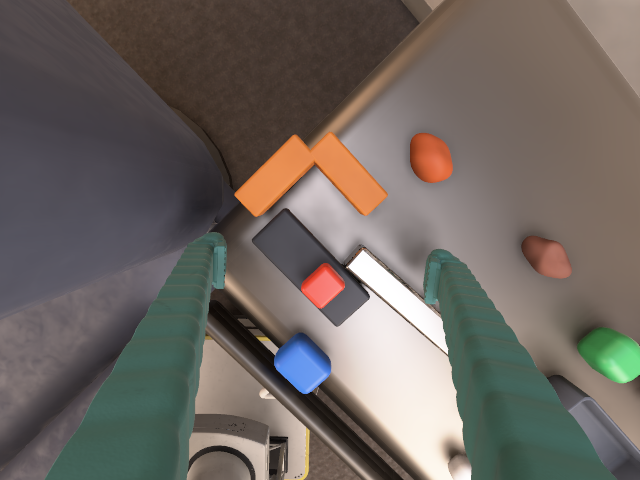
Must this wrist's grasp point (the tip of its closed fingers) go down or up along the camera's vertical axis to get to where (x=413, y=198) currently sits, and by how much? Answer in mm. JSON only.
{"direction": "up", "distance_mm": 68}

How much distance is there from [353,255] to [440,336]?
127 mm

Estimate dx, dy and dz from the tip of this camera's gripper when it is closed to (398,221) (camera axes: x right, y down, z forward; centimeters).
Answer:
(7.9, -4.4, 2.8)

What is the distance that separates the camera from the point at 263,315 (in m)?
0.347

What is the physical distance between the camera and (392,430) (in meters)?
0.366

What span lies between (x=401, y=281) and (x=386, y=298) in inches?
0.92

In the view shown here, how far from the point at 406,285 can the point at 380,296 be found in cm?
2.9

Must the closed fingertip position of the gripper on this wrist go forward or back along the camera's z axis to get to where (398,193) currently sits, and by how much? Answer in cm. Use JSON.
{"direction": "forward", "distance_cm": 2.4}

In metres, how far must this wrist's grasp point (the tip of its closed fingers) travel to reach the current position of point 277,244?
0.053

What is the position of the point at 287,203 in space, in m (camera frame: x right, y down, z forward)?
(-0.035, -0.039, 0.327)

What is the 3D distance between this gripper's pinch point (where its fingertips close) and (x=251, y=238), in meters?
0.089

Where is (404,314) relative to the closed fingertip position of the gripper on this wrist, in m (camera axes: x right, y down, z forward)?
(0.083, 0.054, 0.017)

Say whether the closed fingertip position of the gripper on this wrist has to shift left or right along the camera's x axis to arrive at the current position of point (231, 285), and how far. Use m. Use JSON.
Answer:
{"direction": "left", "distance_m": 0.105}

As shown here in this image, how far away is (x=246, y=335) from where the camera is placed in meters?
0.367

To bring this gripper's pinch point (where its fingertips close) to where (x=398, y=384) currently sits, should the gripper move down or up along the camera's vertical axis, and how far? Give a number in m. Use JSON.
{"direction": "down", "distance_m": 0.145}

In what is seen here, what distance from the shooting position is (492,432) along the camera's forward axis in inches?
3.10

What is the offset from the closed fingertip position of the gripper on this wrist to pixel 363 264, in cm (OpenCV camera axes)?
(3.9, 0.1, 0.9)

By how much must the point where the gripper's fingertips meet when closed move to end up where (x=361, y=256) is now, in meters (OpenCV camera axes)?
(0.036, -0.007, 0.008)

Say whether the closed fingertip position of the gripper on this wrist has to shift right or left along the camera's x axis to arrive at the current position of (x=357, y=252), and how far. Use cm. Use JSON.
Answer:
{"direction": "right", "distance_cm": 3.3}

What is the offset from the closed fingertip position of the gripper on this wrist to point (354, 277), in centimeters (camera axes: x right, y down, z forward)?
(3.3, 1.8, 3.7)
